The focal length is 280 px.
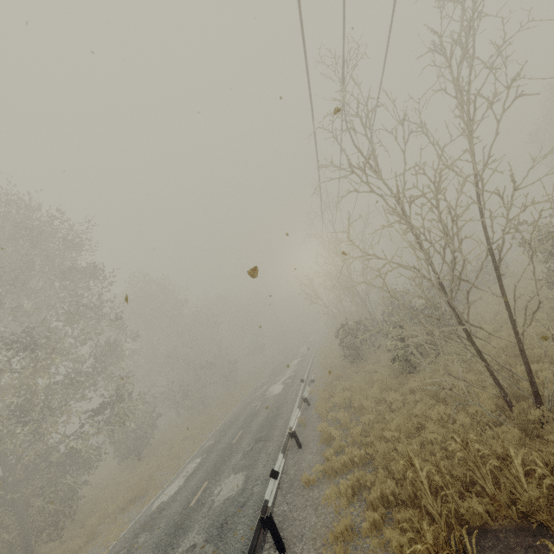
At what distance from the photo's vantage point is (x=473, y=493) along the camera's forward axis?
19.0ft

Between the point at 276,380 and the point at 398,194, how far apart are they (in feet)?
81.2

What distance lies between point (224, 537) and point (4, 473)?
1382cm

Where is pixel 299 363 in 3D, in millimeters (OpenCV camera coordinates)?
(2609, 9893, 31500)

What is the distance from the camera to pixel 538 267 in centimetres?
2175

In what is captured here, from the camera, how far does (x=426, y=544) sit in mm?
3678

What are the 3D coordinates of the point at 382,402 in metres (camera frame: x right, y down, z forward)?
(4.78, 5.73, 12.59)

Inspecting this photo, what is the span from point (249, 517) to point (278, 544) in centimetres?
199

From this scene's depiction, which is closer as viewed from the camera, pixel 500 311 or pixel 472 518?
pixel 472 518

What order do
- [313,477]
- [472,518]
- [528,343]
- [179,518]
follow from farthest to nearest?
1. [528,343]
2. [179,518]
3. [313,477]
4. [472,518]

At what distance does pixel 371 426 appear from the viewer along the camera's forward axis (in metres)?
10.2

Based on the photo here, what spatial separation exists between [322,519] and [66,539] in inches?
595

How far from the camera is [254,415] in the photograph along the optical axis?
19172 millimetres

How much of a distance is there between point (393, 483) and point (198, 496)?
8357mm

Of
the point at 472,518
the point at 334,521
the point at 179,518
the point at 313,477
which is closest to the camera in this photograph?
the point at 472,518

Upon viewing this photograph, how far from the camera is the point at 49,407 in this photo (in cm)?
1278

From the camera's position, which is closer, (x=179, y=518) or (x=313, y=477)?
(x=313, y=477)

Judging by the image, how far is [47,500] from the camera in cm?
1512

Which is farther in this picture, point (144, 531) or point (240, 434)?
point (240, 434)

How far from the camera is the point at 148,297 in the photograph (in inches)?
1353

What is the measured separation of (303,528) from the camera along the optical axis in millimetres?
7211

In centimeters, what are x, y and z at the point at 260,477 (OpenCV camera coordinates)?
(-60, 756, 1045)
